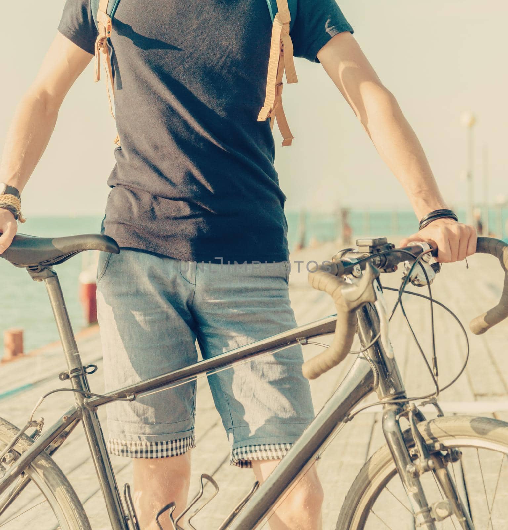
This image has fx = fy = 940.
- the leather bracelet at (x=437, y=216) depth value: 67 in
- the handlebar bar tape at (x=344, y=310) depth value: 61 in
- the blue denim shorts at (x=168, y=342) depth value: 78 in
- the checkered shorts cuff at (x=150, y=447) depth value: 78 in
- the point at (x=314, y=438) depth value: 69 in
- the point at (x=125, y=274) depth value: 78 in
